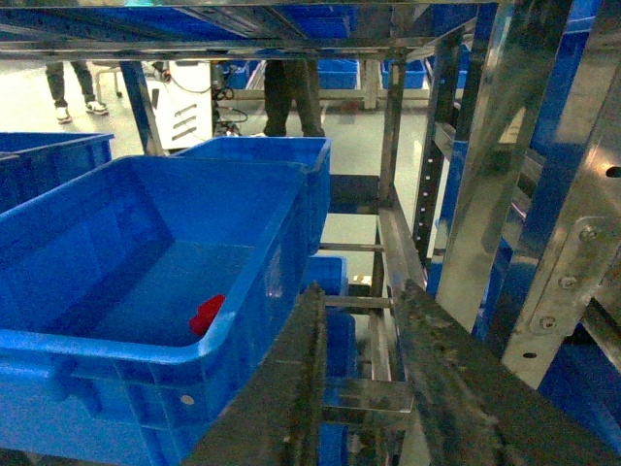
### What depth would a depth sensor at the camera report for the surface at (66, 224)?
53.4 centimeters

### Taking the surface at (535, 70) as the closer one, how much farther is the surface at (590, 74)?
4.4 centimeters

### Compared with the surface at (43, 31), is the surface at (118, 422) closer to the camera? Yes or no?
yes

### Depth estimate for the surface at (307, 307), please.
8.8 centimeters

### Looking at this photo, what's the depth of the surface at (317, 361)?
7.8 centimeters

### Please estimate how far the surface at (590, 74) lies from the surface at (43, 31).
51.4 centimeters

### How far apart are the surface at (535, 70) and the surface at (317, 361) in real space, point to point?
21.4 centimeters

